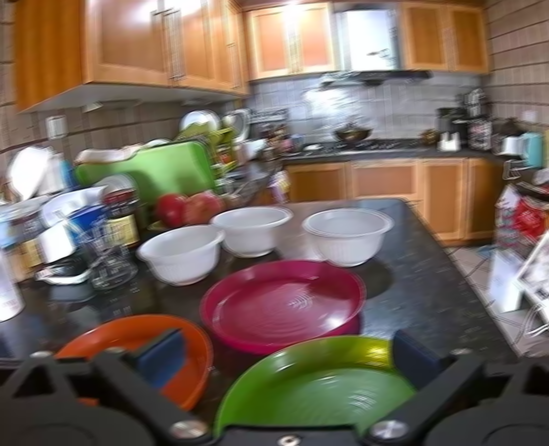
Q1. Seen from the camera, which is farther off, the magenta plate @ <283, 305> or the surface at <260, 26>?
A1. The surface at <260, 26> is deeper.

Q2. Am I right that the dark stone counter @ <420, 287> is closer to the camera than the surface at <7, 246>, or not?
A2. yes

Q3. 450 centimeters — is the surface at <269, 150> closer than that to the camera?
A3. yes

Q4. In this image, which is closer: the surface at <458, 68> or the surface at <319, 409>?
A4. The surface at <319, 409> is closest.

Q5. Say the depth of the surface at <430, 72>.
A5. Somewhere near 264.5 centimeters.

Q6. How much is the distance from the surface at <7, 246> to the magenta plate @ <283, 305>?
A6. It's about 56.6 centimeters.

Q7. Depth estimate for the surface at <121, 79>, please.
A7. Maybe 95.7 centimeters.

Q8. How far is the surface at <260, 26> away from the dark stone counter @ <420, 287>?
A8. Roughly 282.8 centimeters.

